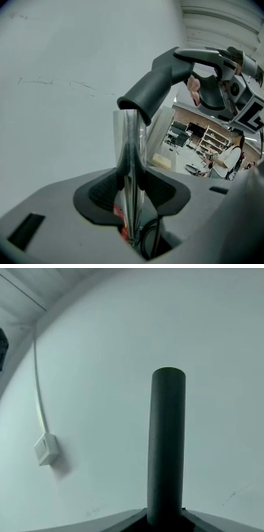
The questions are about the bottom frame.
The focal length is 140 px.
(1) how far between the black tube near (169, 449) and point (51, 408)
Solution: I get 0.578m.
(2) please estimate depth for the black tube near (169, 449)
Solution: Somewhere near 0.072m.
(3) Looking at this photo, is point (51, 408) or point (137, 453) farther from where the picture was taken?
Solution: Point (51, 408) is deeper.
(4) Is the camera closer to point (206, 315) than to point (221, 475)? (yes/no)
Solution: no
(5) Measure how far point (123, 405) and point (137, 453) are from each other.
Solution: It comes to 0.138m.
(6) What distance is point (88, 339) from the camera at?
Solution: I'd say 0.580m.
